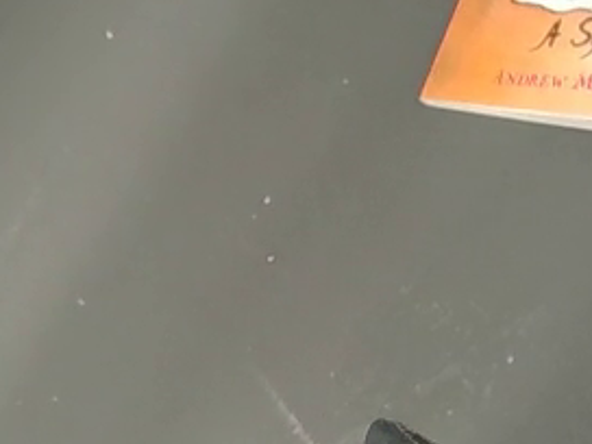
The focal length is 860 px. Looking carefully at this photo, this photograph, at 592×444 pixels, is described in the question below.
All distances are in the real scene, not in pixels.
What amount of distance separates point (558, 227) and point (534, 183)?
15 millimetres

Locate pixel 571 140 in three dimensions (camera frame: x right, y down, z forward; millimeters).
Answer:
(71, -20, 241)

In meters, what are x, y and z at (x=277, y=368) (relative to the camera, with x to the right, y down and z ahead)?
(-0.006, 0.047, 0.270)

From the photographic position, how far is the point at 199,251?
1.002 feet

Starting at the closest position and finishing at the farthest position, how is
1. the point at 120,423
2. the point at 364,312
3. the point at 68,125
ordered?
the point at 364,312, the point at 120,423, the point at 68,125

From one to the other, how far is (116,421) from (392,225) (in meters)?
0.124

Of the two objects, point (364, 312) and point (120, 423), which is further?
point (120, 423)

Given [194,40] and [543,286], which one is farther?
[194,40]

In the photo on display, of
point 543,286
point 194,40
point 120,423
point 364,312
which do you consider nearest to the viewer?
point 543,286

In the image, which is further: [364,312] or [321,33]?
[321,33]

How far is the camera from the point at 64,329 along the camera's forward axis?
1.099 feet

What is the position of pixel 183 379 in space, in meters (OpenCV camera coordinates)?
(-0.039, 0.055, 0.291)

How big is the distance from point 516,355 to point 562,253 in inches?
1.12

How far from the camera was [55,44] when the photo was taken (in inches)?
15.69

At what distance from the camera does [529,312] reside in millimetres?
231

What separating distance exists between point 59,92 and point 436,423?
0.238 m

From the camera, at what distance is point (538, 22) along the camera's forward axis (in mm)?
251

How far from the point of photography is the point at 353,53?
29.2cm

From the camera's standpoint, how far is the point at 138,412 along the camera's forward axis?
298 millimetres

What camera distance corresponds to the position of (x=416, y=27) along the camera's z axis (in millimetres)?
281

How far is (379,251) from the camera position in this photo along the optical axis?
0.861ft

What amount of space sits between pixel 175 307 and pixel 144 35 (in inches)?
4.86

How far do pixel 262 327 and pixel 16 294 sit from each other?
0.452 ft
